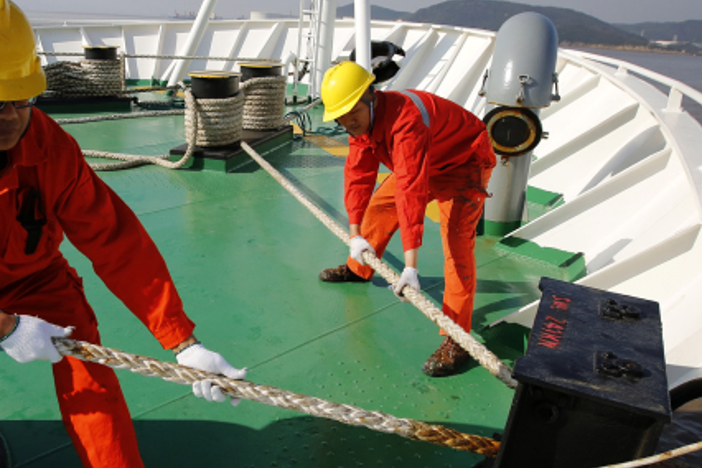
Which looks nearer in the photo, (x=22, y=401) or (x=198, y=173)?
(x=22, y=401)

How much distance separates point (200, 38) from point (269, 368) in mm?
10592

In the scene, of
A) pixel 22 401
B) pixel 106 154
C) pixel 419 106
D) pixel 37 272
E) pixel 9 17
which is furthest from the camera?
pixel 106 154

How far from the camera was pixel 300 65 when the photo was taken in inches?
432

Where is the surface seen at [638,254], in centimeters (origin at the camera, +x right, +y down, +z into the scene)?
(149, 12, 424)

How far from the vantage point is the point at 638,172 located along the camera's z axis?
5.54m

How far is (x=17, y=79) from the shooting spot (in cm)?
169

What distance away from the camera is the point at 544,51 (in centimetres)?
541

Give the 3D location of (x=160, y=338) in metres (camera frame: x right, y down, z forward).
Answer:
(-0.59, 0.32, 2.17)

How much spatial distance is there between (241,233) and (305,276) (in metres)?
0.90

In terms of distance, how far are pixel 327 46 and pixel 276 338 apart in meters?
7.71

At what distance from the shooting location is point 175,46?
13.7m

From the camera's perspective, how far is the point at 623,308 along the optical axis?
206 cm

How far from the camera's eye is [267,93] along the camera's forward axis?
774 centimetres

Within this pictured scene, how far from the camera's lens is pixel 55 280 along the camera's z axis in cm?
211

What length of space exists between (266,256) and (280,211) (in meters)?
1.05

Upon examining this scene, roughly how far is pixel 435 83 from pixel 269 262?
20.2 feet

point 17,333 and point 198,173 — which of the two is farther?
point 198,173

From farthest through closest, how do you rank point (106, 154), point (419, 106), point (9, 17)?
point (106, 154) > point (419, 106) > point (9, 17)

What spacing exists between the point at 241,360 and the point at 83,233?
1497 millimetres

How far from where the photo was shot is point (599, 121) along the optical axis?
23.9 feet

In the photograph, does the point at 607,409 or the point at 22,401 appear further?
the point at 22,401

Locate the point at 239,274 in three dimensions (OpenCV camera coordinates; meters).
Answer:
(-0.70, 0.25, 4.49)
